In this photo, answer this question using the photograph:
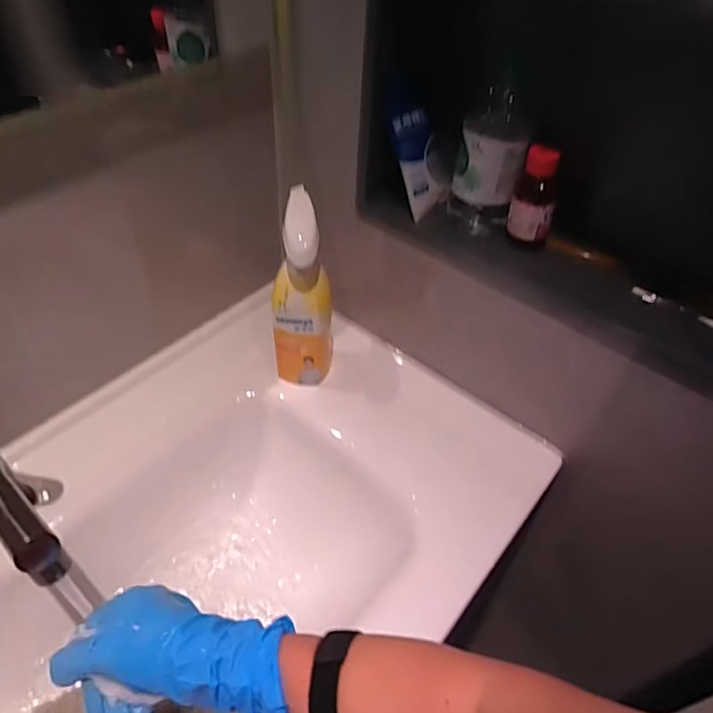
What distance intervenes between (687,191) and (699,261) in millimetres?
73

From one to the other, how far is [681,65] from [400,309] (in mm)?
393

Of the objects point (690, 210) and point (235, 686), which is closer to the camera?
point (235, 686)

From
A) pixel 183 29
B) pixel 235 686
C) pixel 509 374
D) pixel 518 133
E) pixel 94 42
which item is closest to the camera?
pixel 235 686

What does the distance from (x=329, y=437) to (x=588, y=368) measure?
31.3cm

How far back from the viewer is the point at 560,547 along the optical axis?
0.762 metres

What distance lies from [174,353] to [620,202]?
59.8 cm

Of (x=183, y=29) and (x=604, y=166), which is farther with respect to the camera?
(x=183, y=29)

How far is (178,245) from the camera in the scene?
0.835m

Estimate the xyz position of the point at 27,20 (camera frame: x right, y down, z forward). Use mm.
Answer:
(-621, -633, 1010)

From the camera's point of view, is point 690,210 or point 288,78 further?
point 288,78

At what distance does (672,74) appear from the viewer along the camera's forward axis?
0.532 metres

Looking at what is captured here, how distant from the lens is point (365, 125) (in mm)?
579

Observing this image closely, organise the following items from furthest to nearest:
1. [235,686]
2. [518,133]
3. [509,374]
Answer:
1. [509,374]
2. [518,133]
3. [235,686]

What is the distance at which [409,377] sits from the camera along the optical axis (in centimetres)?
71.3

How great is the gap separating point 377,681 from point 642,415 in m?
0.411

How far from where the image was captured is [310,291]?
59.5cm

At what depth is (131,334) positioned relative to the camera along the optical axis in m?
0.944

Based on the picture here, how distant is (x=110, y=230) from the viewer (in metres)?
0.816

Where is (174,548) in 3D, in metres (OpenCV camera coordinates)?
(-0.219, 0.232, 0.645)

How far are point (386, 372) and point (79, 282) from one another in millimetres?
542

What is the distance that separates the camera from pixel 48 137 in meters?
0.478

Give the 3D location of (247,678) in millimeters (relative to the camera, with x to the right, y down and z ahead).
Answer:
(-74, 216, 360)
